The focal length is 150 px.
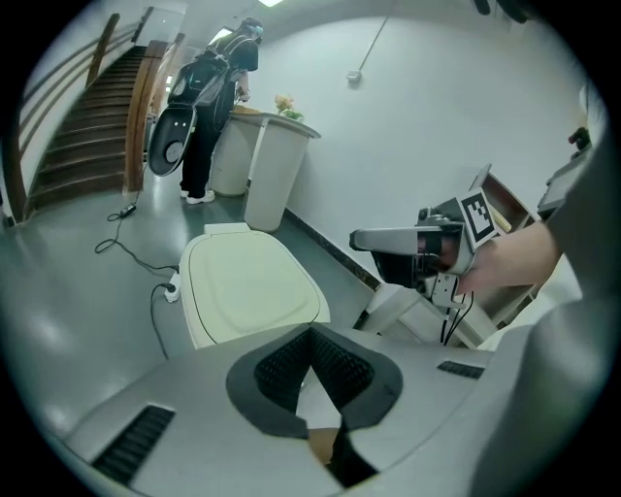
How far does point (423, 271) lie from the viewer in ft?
0.568

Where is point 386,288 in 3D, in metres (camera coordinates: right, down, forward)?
(0.585, 0.315, 1.044)

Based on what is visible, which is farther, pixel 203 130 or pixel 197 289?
pixel 203 130

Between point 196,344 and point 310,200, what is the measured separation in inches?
51.33

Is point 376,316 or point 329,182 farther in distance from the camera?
point 329,182

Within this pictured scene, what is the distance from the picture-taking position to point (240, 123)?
3.415 ft

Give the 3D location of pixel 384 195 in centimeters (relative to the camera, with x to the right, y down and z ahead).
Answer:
(50.8, -36.7, 92.2)

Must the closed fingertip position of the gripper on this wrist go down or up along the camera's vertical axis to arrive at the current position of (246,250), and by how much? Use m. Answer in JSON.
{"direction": "up", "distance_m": 0.048}

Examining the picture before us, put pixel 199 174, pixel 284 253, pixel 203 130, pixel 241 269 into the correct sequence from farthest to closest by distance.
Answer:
pixel 199 174 → pixel 203 130 → pixel 284 253 → pixel 241 269

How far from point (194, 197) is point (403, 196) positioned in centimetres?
169.6

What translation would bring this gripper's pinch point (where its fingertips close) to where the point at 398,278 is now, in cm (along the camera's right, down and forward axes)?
(12.5, -0.8, 9.2)

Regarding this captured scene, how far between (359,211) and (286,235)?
0.635m

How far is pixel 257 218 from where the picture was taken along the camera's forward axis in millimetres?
1085

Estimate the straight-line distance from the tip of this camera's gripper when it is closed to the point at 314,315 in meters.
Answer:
0.138

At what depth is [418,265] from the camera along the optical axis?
176 millimetres

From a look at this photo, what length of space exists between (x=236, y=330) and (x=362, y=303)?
951 mm

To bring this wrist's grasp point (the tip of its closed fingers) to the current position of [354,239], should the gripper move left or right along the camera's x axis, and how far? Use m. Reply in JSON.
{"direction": "right", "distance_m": 0.049}

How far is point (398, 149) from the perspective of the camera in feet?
2.580

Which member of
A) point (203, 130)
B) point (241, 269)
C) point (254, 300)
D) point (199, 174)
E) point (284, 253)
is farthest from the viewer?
point (199, 174)

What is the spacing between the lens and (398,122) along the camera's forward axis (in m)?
0.725

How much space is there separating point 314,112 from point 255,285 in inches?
61.34

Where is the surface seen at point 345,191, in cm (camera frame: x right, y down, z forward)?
(27.0, -44.4, 108.7)

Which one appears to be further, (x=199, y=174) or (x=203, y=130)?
(x=199, y=174)

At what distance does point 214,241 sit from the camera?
279 millimetres

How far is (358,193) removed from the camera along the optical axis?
1.031m

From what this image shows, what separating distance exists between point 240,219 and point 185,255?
1063mm

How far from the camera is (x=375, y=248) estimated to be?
0.563 ft
